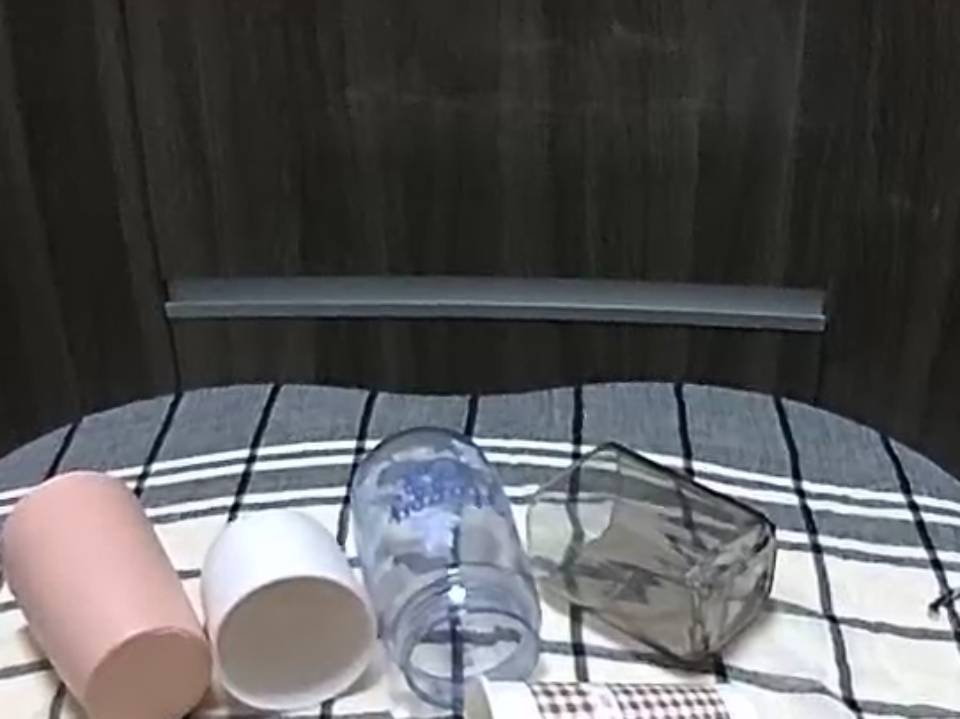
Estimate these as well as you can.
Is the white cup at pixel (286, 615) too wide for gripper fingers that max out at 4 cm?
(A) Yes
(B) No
(A) Yes
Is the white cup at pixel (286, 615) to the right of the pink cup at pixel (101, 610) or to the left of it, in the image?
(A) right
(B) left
(A) right
